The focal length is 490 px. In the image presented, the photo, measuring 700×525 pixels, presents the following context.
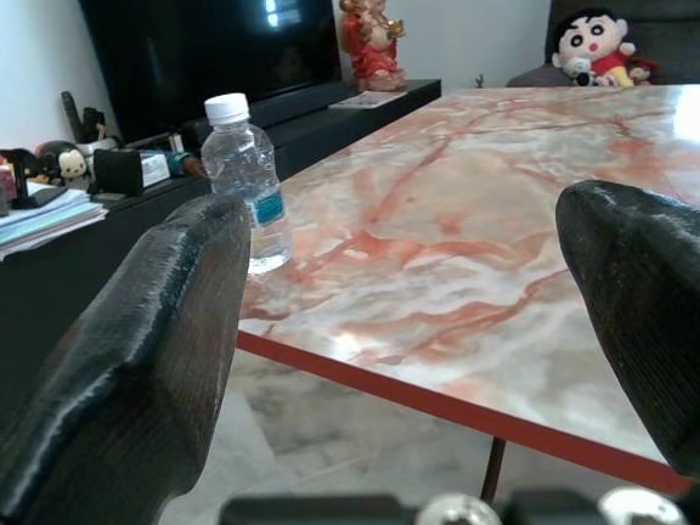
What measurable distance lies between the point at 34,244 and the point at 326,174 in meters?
0.663

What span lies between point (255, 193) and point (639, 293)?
322 mm

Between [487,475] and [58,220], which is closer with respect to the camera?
[487,475]

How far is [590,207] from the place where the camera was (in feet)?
0.283

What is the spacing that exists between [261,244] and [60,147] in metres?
1.167

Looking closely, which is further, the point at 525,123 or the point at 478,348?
the point at 525,123

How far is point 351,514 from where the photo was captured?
4.9 cm

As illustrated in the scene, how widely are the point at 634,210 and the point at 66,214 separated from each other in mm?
1085

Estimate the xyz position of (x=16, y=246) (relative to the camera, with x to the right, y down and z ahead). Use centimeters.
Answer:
(-62.0, -3.1, 91.7)

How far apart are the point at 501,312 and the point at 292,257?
18.1cm

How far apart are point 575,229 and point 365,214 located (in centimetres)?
38.6

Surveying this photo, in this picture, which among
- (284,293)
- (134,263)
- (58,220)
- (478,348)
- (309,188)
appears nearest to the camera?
(134,263)

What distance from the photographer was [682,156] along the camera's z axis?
51.6cm

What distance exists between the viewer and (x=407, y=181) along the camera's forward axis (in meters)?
0.547

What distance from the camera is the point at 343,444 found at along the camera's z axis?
3.729ft

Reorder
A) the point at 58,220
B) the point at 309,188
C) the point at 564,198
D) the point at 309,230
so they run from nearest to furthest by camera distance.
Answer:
1. the point at 564,198
2. the point at 309,230
3. the point at 309,188
4. the point at 58,220

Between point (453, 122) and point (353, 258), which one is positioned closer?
point (353, 258)

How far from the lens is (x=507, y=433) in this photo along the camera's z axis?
23.6cm

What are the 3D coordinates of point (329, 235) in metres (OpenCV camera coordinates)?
(-0.019, -0.025, 0.442)

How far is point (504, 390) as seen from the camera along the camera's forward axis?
25.2 cm

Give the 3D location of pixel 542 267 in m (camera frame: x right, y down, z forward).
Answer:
(0.137, 0.004, 0.347)

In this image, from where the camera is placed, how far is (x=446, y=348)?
286 millimetres

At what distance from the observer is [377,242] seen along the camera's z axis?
418 mm
